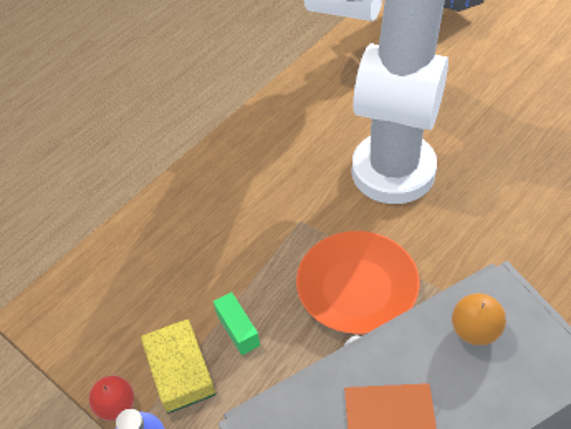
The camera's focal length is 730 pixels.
What's the distance to the plate at (x=356, y=280) from the camera position? Reply in plain English. -> Looks like 1098 mm.
What's the distance to point (x=550, y=368) from the camera position? Reply in plain English. -> Looks like 840 mm.
What's the distance to the sponge at (x=177, y=366) from the camera position? Reply in plain English. -> Looks like 986 mm.
